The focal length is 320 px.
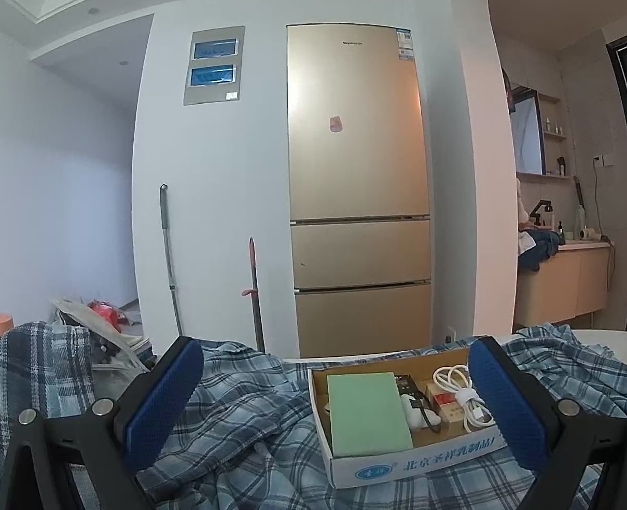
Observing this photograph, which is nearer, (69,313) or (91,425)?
(91,425)

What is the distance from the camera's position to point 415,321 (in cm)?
117.4

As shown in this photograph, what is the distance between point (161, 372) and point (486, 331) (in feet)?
4.93

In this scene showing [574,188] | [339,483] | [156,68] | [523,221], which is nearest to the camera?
[339,483]

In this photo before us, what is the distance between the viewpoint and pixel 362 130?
1.10 meters

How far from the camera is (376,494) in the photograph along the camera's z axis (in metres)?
0.21

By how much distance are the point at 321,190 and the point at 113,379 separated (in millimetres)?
926

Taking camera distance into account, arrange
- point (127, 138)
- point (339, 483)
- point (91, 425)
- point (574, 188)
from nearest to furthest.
point (91, 425)
point (339, 483)
point (574, 188)
point (127, 138)

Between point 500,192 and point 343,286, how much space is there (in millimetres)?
818

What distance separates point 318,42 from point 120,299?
10.784 feet

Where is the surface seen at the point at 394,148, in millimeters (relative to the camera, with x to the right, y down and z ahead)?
(298, -398, 1115)

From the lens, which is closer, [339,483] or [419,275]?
[339,483]

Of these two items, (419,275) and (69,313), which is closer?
(69,313)

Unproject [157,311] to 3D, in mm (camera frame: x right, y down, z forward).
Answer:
(-895, 326, 1656)

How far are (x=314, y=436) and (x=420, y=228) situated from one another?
98.2cm

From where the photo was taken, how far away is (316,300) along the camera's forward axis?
3.798ft

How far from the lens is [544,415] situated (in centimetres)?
5.9

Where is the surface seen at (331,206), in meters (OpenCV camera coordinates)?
(0.064, -0.174, 1.128)

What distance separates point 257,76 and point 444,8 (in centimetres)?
108.7

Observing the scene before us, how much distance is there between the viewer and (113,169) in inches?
116.34

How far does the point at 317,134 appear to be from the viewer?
3.608 ft

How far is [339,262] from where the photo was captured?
1148mm

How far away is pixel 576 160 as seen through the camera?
1.62 metres
